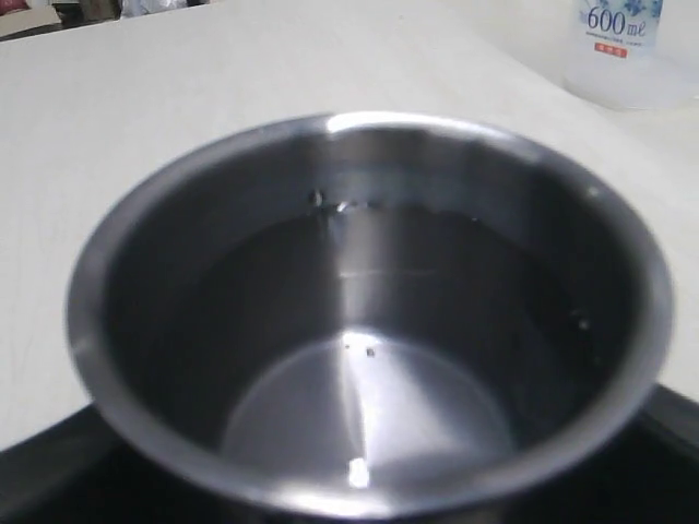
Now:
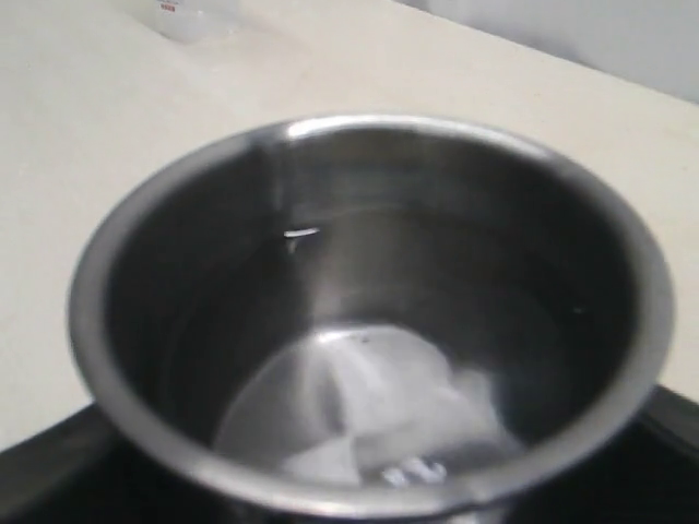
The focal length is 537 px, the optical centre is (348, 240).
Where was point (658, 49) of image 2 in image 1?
out of view
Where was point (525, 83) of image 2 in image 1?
out of view
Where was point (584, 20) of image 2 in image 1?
out of view
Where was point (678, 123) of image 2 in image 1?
out of view
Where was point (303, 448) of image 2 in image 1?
out of view
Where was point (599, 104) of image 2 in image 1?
out of view
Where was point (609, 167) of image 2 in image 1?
out of view
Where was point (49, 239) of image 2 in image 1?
out of view
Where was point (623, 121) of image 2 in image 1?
out of view
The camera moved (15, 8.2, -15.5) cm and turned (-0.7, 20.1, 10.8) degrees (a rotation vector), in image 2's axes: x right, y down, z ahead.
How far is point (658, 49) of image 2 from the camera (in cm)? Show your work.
Match in image 1: out of view, so can't triangulate
Estimated depth ≈ 39.1 cm
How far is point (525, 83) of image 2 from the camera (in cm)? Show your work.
Match in image 1: out of view, so can't triangulate
Estimated depth ≈ 39.6 cm
